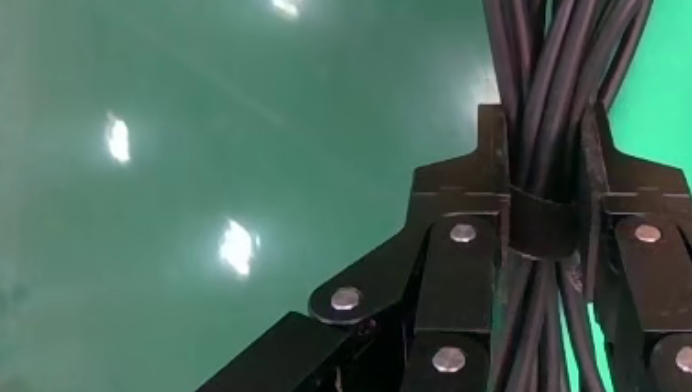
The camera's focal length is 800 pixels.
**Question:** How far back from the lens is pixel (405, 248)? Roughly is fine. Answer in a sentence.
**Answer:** The range from the camera to pixel (405, 248) is 12 cm.

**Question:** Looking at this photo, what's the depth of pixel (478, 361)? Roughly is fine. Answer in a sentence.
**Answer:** The camera sees pixel (478, 361) at a depth of 10 cm.

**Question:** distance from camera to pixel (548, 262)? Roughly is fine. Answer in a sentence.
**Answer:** In camera coordinates, pixel (548, 262) has a depth of 15 cm.

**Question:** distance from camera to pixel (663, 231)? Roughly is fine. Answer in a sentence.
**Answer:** The estimated depth of pixel (663, 231) from the camera is 12 cm.

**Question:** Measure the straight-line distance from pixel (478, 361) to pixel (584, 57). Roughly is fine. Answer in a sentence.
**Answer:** The direct distance between pixel (478, 361) and pixel (584, 57) works out to 8 cm.

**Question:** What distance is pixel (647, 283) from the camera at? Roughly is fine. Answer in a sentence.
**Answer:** Measured from the camera, pixel (647, 283) is 10 cm away.

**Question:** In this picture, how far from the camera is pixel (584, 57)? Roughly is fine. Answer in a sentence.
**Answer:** The camera sees pixel (584, 57) at a depth of 15 cm.

